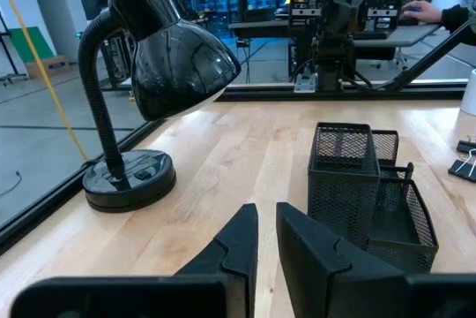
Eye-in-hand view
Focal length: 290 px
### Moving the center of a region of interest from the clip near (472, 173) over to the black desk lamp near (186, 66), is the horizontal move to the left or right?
left

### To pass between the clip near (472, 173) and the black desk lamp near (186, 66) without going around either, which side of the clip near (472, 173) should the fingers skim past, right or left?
left

